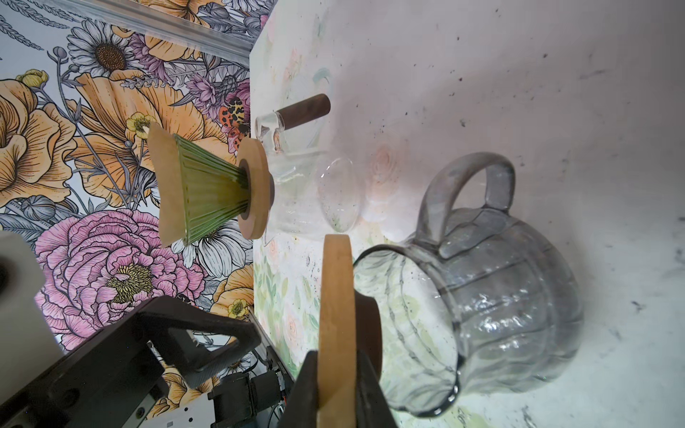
<question>How far must I translate sideways so my jaws align with the brown handle located at [312, 107]?</question>
<answer>2.3 cm left.</answer>
<question>Up or down, in the image from the gripper's camera, to point the fingers at the brown handle located at [312, 107]?</question>
<answer>Up.</answer>
<question>Along the approach direction, how far must the gripper still advance to reach the brown handle located at [312, 107]?</question>
<answer>23.0 cm.</answer>
